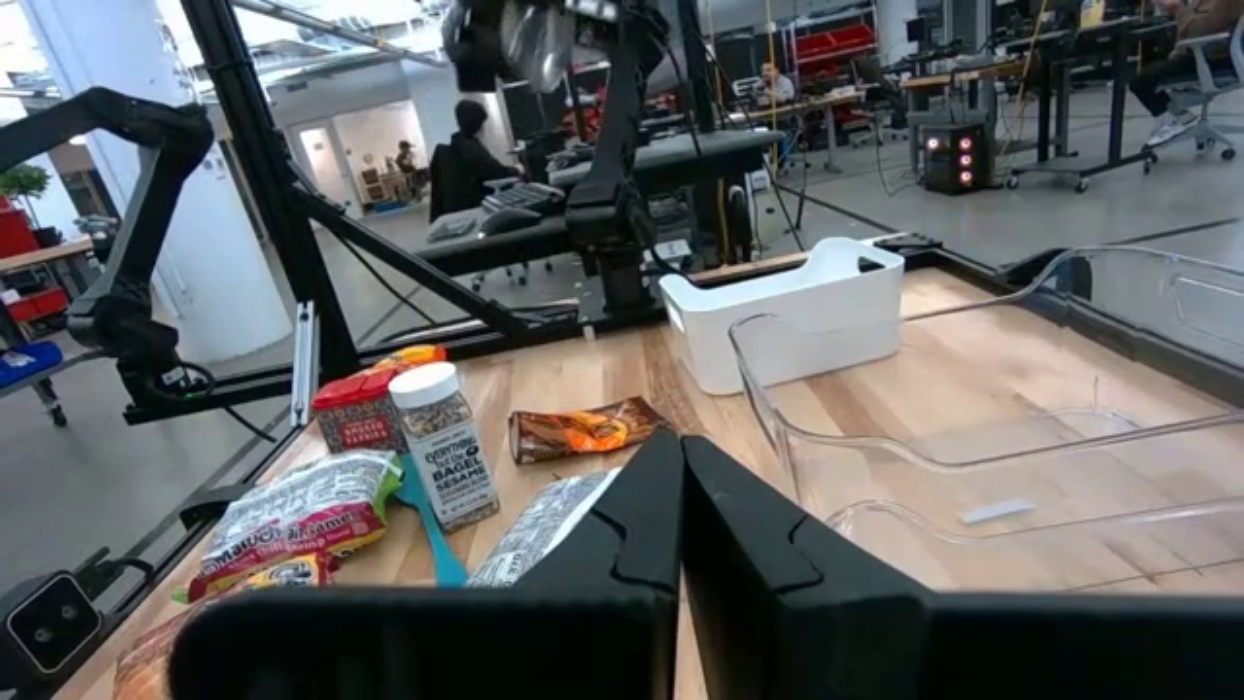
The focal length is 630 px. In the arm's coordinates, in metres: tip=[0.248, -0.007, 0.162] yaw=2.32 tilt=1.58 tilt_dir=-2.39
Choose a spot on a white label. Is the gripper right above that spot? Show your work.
White label: at (448, 455)
Where the gripper would land: below the picture
Error right in the picture ≈ -0.156 m
Error up in the picture ≈ 0.277 m
Picture right, in the arm's axes = (cos(yaw), sin(yaw)) = (cos(2.32), sin(2.32)) = (-0.681, 0.732)
Picture up, in the arm's axes = (-sin(yaw), cos(yaw)) = (-0.732, -0.681)
Move = error right · picture right + error up · picture up = -0.156 · (-0.681, 0.732) + 0.277 · (-0.732, -0.681) = (-0.097, -0.303) m
New position = tip + move = (0.248, -0.007) + (-0.097, -0.303) = (0.151, -0.310) m
Length of the move = √((-0.097)² + (-0.303)²) = 0.318 m
Lined up (within 0.02 m)? 0.318 ≥ 0.02, so no
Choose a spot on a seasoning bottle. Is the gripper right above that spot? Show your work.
Seasoning bottle: at (434, 409)
Where the gripper would land: below the picture
Error right in the picture ≈ -0.153 m
Error up in the picture ≈ 0.273 m
Picture right, in the arm's axes = (cos(yaw), sin(yaw)) = (cos(2.32), sin(2.32)) = (-0.681, 0.732)
Picture up, in the arm's axes = (-sin(yaw), cos(yaw)) = (-0.732, -0.681)
Move = error right · picture right + error up · picture up = -0.153 · (-0.681, 0.732) + 0.273 · (-0.732, -0.681) = (-0.096, -0.298) m
New position = tip + move = (0.248, -0.007) + (-0.096, -0.298) = (0.152, -0.305) m
Length of the move = √((-0.096)² + (-0.298)²) = 0.313 m
Lined up (within 0.02 m)? 0.313 ≥ 0.02, so no
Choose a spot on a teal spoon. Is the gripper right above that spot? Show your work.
Teal spoon: at (451, 572)
Where the gripper would land: below the picture
Error right in the picture ≈ -0.155 m
Error up in the picture ≈ 0.224 m
Picture right, in the arm's axes = (cos(yaw), sin(yaw)) = (cos(2.32), sin(2.32)) = (-0.681, 0.732)
Picture up, in the arm's axes = (-sin(yaw), cos(yaw)) = (-0.732, -0.681)
Move = error right · picture right + error up · picture up = -0.155 · (-0.681, 0.732) + 0.224 · (-0.732, -0.681) = (-0.058, -0.266) m
New position = tip + move = (0.248, -0.007) + (-0.058, -0.266) = (0.190, -0.273) m
Length of the move = √((-0.058)² + (-0.266)²) = 0.272 m
Lined up (within 0.02 m)? 0.272 ≥ 0.02, so no
